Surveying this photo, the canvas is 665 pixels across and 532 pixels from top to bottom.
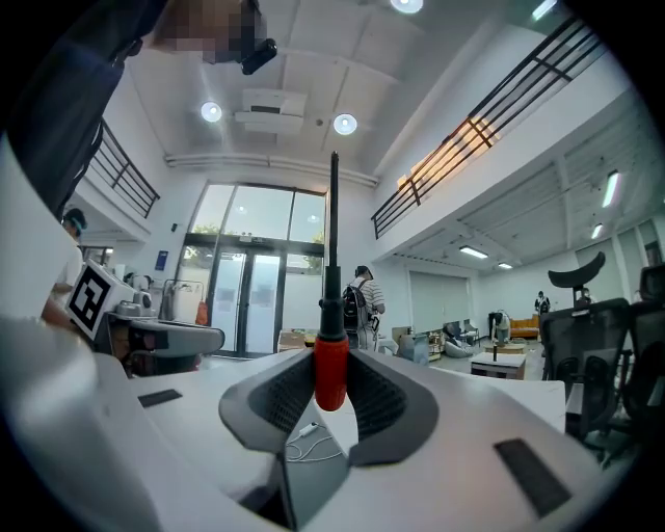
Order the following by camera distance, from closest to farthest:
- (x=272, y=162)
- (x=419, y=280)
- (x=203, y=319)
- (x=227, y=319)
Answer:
(x=203, y=319), (x=227, y=319), (x=272, y=162), (x=419, y=280)

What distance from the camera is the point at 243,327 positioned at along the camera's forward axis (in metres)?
2.98

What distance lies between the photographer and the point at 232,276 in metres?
3.16

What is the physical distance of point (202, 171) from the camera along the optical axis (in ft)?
11.04

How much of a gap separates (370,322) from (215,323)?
319.5cm

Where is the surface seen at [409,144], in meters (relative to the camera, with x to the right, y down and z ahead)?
(1.779, -2.870, 2.843)

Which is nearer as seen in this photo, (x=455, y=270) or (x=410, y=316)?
(x=410, y=316)

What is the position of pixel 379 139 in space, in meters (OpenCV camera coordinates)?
(1.308, -3.607, 3.540)

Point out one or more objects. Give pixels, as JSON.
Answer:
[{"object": "red handle", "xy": [329, 374]}]

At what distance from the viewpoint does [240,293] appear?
10.259ft

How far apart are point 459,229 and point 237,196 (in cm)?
514.4

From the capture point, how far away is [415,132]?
2628 millimetres

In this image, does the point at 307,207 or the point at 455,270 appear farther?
the point at 455,270

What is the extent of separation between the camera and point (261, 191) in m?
3.84

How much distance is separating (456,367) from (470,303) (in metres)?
3.25

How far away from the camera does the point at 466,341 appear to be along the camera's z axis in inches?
165.90

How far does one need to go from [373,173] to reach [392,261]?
2600mm

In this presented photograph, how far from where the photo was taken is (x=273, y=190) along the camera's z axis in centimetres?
394.7
